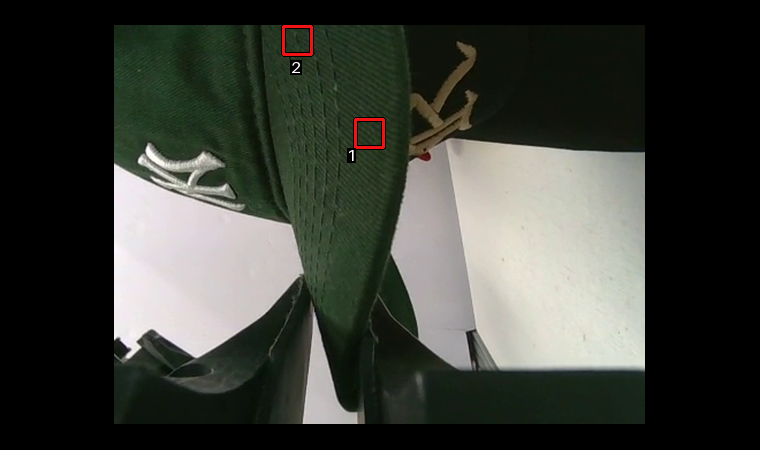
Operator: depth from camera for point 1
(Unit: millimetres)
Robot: 81 millimeters.
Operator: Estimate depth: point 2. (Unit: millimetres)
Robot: 89 millimeters.
